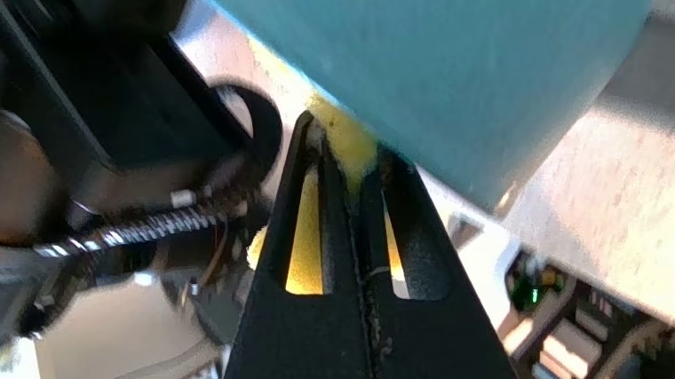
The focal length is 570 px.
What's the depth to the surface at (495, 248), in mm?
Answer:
Roughly 1168 mm
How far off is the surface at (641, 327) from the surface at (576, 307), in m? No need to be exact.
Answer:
Roughly 0.10 m
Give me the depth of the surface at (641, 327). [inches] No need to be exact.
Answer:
Roughly 39 in
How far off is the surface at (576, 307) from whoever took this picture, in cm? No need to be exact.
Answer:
Roughly 104 cm
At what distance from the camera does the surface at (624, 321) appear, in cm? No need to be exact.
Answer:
Roughly 101 cm
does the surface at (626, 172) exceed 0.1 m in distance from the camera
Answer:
Yes
